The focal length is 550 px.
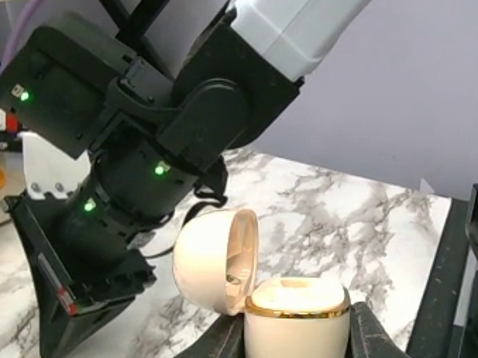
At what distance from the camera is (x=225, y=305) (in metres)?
0.121

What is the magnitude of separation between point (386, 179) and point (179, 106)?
1.644 ft

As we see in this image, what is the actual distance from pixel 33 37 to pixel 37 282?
0.604ft

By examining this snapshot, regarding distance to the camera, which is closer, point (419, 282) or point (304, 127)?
point (419, 282)

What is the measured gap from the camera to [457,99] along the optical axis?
2.213 ft

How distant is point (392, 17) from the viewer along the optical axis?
674 mm

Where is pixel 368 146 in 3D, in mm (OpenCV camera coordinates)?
(180, -46, 757)

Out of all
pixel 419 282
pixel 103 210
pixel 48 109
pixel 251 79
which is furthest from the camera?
pixel 419 282

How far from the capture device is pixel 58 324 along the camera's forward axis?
1.374ft

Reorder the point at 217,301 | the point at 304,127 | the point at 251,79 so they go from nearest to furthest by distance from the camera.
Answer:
the point at 217,301
the point at 251,79
the point at 304,127

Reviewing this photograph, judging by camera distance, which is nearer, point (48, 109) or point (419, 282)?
point (48, 109)

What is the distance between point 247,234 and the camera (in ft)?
0.459

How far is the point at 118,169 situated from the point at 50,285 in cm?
9.8

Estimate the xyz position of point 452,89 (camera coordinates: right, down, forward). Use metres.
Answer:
(0.265, -0.112, 0.673)

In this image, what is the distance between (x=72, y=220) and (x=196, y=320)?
15.4cm

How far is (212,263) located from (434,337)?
0.405 meters

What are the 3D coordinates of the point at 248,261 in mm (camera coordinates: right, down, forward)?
(3, 21, 140)

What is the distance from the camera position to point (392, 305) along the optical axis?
1.636 ft

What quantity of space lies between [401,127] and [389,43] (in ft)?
0.359

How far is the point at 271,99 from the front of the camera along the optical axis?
0.322 m

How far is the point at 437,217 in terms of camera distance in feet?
2.072

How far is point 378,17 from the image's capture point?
2.240 ft
